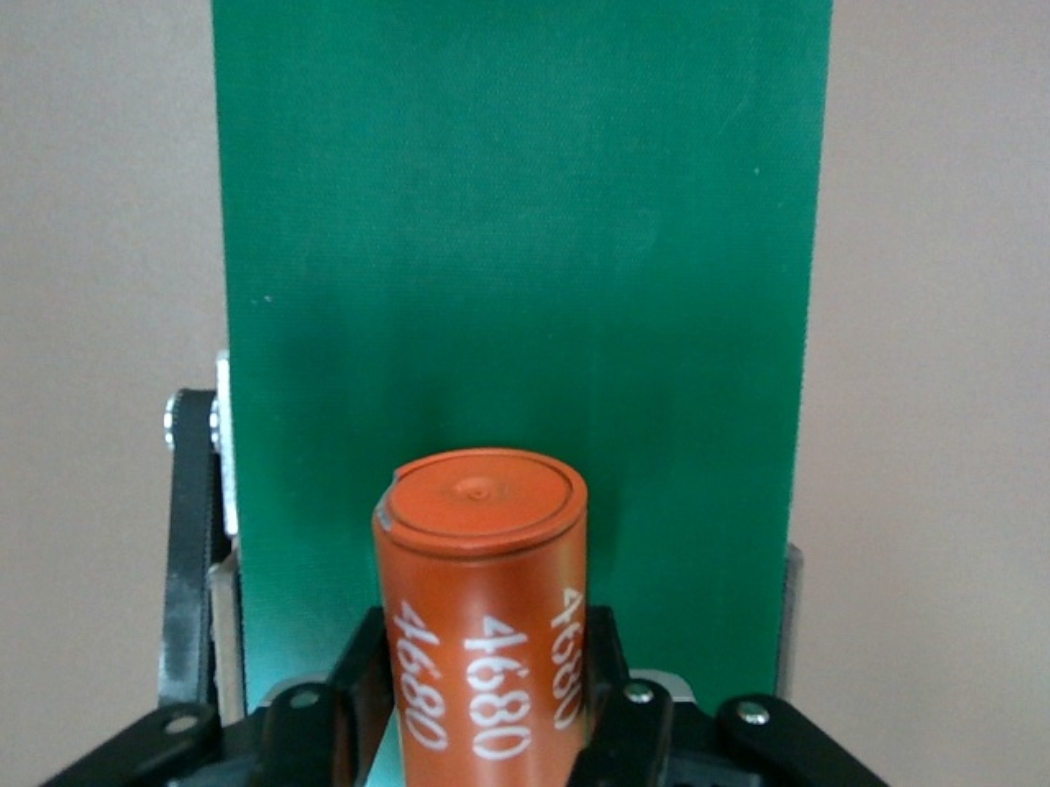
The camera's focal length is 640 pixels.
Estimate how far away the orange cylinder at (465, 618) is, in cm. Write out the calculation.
Physical size ≈ 4.1 cm
Edge pixels: (386, 618), (584, 618)
Apparent size = 584 - 386 = 198 px
Depth = focal length * physical size / apparent size = 640 * 4.1 / 198 = 13.3 cm
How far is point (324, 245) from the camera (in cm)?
15.1
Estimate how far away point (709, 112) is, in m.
0.16
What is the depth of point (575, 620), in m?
0.13
